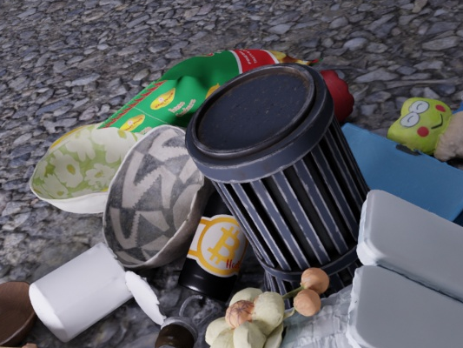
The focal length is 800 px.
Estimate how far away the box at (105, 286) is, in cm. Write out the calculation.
Edge pixels: (53, 334), (145, 279)
Real span ≈ 11.7 cm
Span in pixels = √((145 - 53)² + (334 - 279)²) = 107 px
Distance = focal length · real span / span in pixels = 800 · 11.7 / 107 = 87.5 cm
